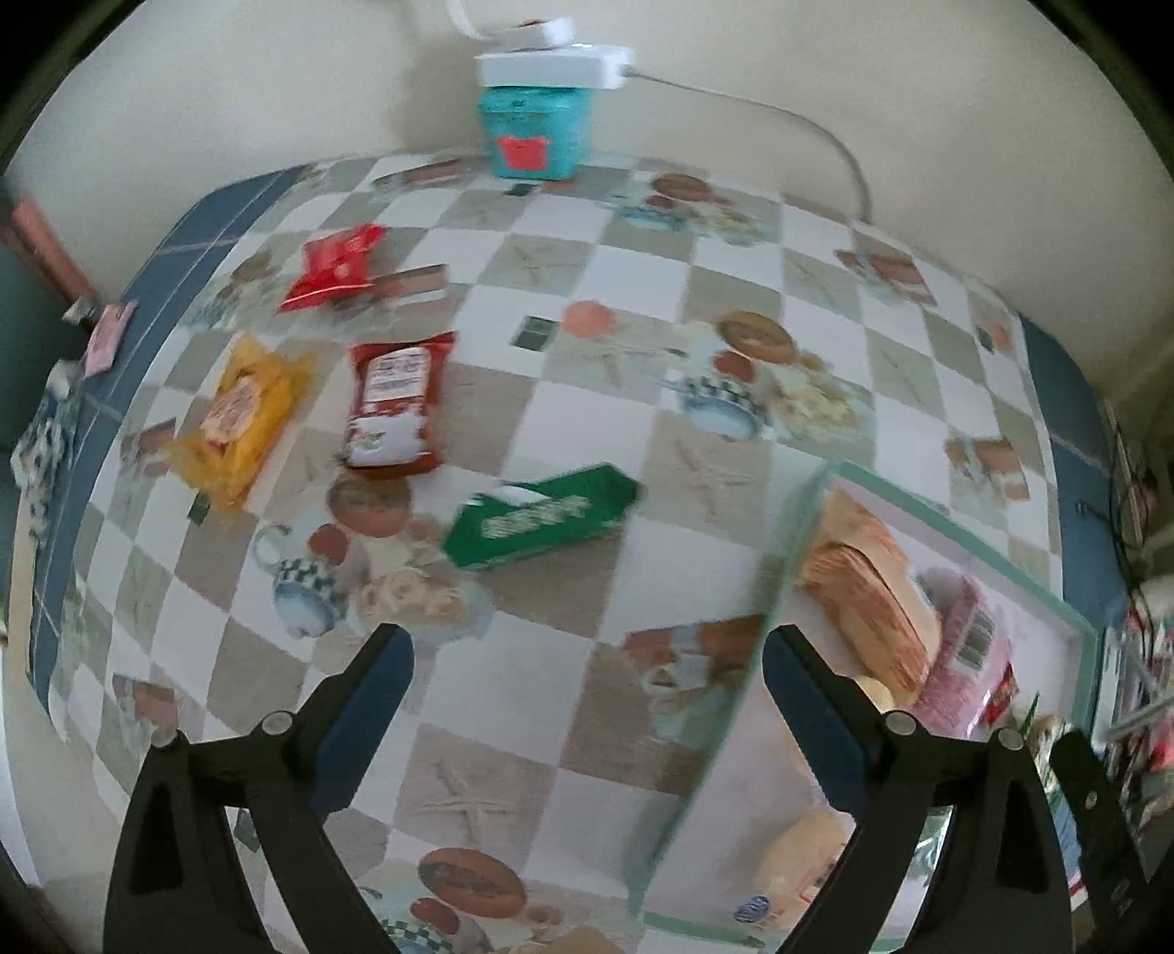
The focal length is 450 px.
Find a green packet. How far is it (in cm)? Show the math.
Position in the image: (544, 518)
Endpoints: (443, 540), (640, 485)
Apparent size = sqrt((640 - 443)^2 + (540 - 485)^2) = 205 px
True size ≈ 7.9 cm
Distance = focal length * true size / apparent size = 450 * 7.9 / 205 = 17.3 cm
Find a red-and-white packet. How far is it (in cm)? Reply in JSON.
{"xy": [397, 404], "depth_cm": 20.5}
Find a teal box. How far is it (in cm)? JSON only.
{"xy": [533, 133], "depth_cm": 25.7}
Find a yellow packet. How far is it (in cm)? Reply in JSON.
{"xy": [239, 419], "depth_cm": 18.9}
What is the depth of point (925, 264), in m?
0.28
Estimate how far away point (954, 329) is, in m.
0.26
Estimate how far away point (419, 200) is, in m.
0.30
